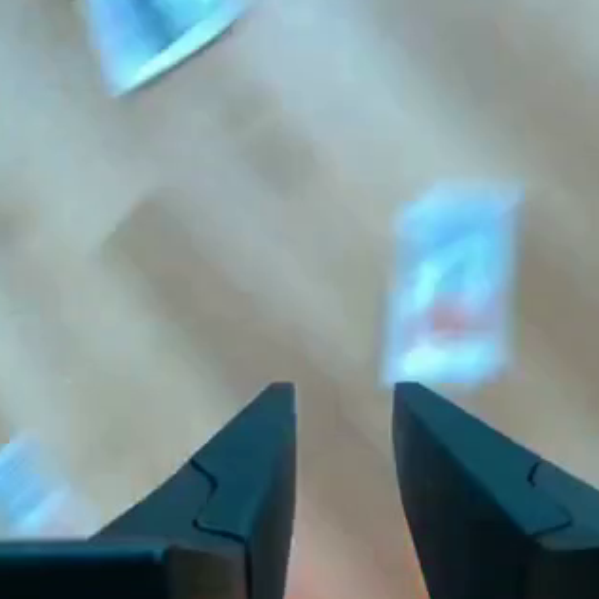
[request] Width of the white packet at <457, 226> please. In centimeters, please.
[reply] 4.0 centimeters.
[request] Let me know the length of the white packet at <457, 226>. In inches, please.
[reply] 2.7 inches.
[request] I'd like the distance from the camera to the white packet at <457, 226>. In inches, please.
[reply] 8.5 inches.
